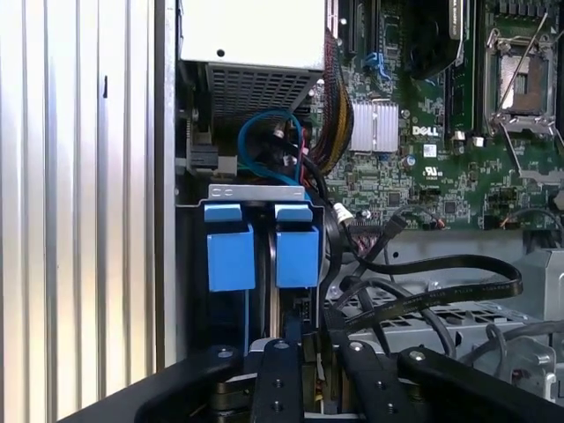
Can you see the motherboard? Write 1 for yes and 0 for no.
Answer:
1
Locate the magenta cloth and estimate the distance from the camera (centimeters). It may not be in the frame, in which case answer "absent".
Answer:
absent
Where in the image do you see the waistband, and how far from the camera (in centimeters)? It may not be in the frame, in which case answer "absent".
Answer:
absent
